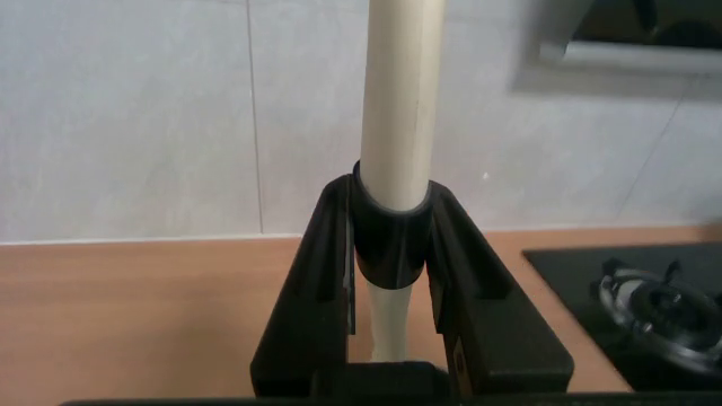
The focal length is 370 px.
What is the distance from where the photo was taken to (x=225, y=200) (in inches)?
27.06

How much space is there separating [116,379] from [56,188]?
14.64 inches

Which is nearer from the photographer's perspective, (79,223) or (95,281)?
(95,281)

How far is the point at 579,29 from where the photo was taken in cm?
54.1

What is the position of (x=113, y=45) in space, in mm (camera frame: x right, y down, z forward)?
(-349, -229, 516)

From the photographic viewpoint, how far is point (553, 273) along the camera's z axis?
28.98 inches

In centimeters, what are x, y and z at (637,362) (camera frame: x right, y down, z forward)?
(43.9, 24.5, 57.0)

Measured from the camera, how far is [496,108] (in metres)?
0.683

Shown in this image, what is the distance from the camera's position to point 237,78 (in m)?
0.569

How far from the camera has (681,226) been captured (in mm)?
1006

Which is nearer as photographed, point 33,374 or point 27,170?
point 33,374

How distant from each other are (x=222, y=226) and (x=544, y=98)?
0.662 meters

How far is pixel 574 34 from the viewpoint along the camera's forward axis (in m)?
0.544

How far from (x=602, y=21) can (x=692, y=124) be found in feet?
1.521

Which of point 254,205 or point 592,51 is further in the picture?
point 254,205

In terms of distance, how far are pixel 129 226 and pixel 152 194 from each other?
0.285 ft

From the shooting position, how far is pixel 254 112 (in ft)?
1.978

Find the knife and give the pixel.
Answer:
(394, 102)
